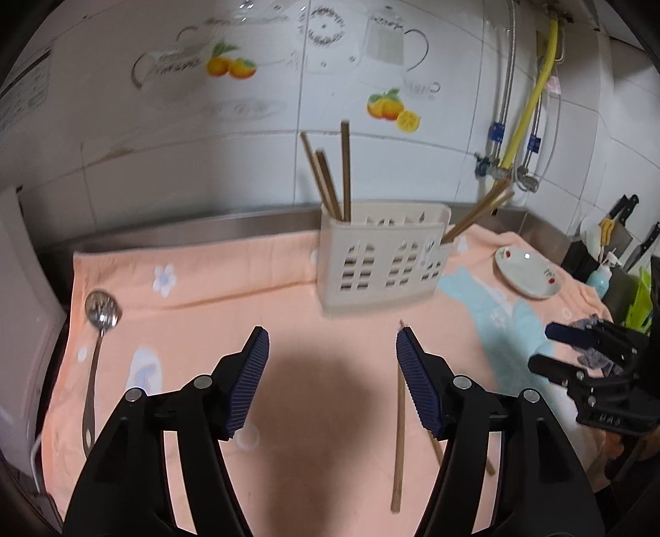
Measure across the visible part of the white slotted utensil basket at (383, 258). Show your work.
Real span ≈ 14.5 cm
Opposite edges: (379, 201), (388, 305)
Span in pixels = sqrt((388 - 379)^2 + (305 - 201)^2) = 104 px
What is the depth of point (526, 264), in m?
0.487
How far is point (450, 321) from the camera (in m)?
0.355
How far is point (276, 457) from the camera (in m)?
0.184
